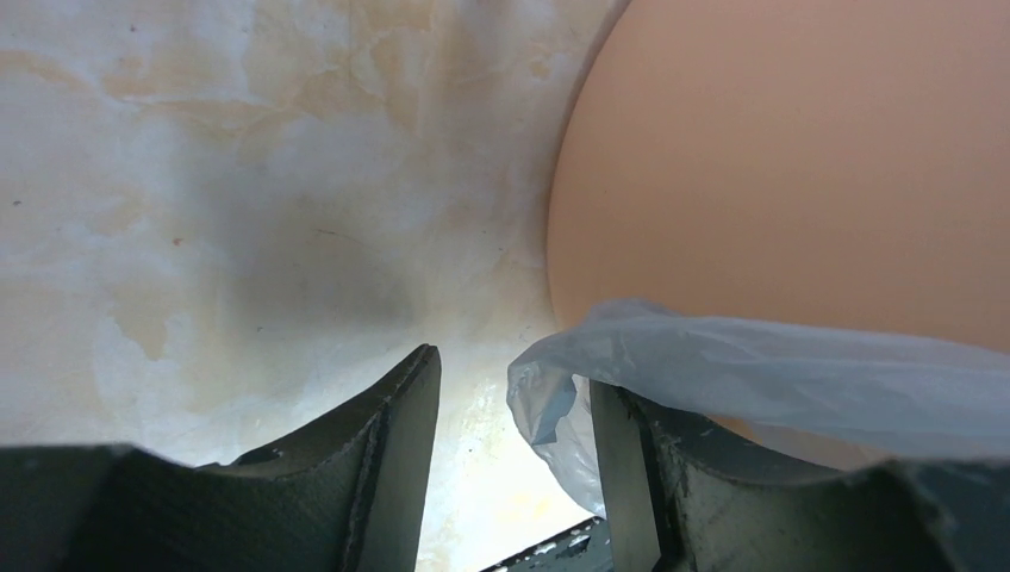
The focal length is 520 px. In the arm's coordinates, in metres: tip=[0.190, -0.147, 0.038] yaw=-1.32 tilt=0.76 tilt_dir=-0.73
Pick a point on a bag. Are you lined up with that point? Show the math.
Bag: pixel (899, 393)
Where the gripper would land, going straight down: (513, 352)
Gap right in the picture ~ 0.011 m
Gap up in the picture ~ 0.033 m (measured parallel to the ground, though from here the point appears below the landing spot)
Picture right, in the arm's axes = (cos(yaw), sin(yaw)) = (cos(-1.32), sin(-1.32)) = (0.248, -0.969)
Picture up, in the arm's axes = (-sin(yaw), cos(yaw)) = (0.969, 0.248)
Move = gap right * picture right + gap up * picture up = 0.011 * (0.248, -0.969) + 0.033 * (0.969, 0.248) = (0.035, -0.002) m
New position = tip + move = (0.190, -0.147) + (0.035, -0.002) = (0.225, -0.149) m
Length of the move = sqrt(0.035**2 + (-0.002)**2) = 0.035 m
Lined up (within 0.02 m)? 0.035 >= 0.02, so no
